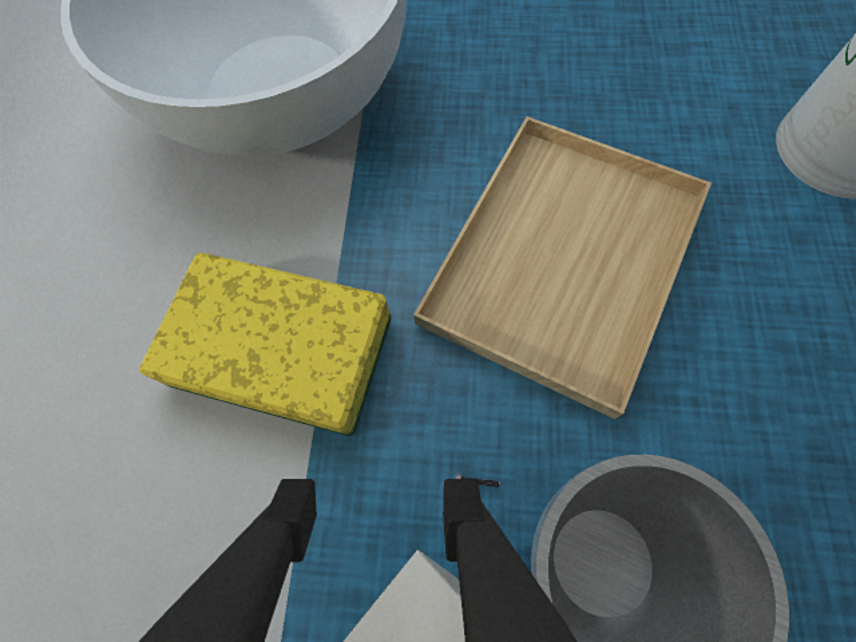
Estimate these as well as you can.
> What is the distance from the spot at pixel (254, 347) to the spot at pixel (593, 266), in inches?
6.5
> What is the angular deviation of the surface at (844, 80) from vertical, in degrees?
0
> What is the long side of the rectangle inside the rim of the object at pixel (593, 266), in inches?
5.0
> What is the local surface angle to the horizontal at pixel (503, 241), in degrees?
0
